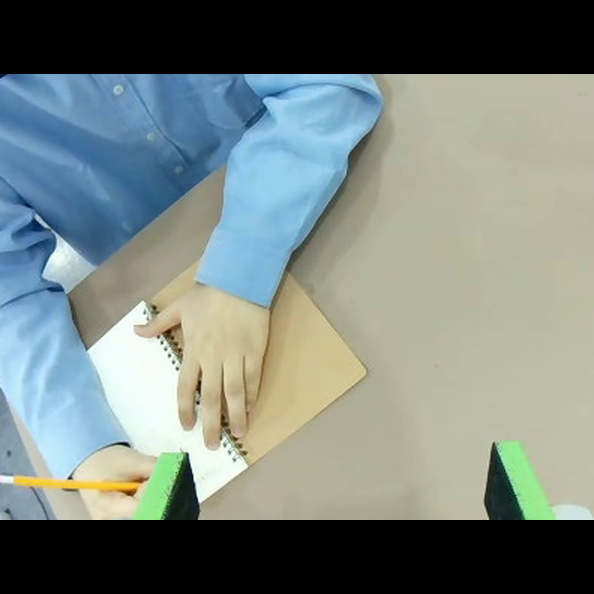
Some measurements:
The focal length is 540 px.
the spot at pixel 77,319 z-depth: 60.2 centimeters
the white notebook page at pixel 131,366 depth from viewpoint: 55.5 centimeters
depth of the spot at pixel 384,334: 48.9 centimeters
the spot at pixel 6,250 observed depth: 53.2 centimeters
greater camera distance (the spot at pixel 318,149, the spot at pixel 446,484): the spot at pixel 318,149
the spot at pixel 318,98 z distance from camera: 50.1 centimeters
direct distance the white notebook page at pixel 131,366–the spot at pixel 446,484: 33.8 centimeters
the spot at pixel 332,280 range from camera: 51.9 centimeters
